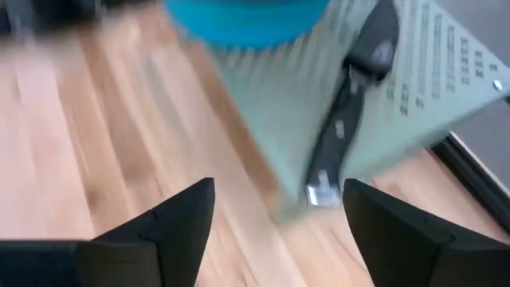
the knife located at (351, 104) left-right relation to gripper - right
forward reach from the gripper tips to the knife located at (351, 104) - 3.3 in
